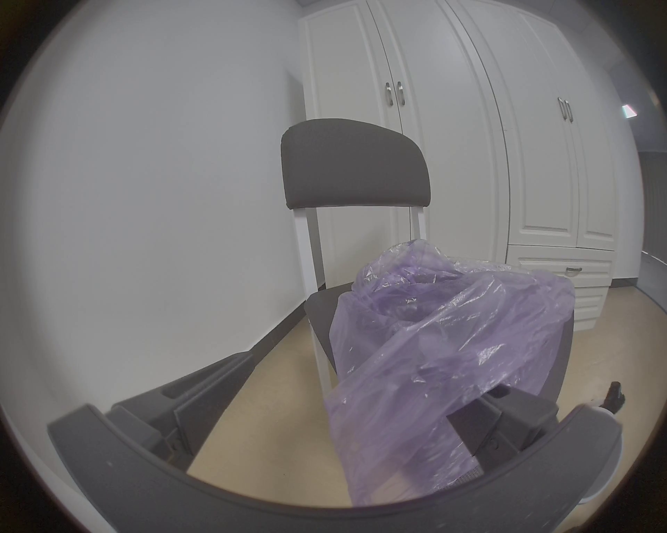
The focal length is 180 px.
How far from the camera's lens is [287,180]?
0.305 metres

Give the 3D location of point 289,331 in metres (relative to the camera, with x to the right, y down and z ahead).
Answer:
(-0.240, 0.353, 0.947)

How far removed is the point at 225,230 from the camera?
0.589m

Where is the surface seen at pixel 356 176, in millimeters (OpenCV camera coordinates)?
(49, -188, 346)

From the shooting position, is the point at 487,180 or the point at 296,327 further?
the point at 296,327

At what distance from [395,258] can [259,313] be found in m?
0.674

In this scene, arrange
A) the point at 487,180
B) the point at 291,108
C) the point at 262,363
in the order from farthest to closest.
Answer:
the point at 291,108 > the point at 262,363 > the point at 487,180

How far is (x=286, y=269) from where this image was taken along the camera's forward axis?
0.923m

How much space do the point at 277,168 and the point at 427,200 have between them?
0.733 metres

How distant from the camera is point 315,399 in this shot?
0.536 metres

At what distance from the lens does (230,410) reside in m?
0.477

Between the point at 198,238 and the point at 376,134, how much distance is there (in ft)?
1.953

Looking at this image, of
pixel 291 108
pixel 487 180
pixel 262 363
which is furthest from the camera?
pixel 291 108

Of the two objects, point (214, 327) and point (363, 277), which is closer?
point (363, 277)

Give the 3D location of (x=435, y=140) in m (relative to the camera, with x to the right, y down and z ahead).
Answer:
(0.373, -0.466, 0.516)

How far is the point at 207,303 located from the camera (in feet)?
1.730

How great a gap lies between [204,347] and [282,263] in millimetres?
524

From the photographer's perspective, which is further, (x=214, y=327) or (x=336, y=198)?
(x=214, y=327)

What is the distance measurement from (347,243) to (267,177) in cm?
49.1

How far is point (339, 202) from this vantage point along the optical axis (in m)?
0.351

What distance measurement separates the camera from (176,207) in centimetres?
41.6

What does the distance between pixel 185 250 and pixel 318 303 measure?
46.2cm

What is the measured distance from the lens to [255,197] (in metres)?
0.709
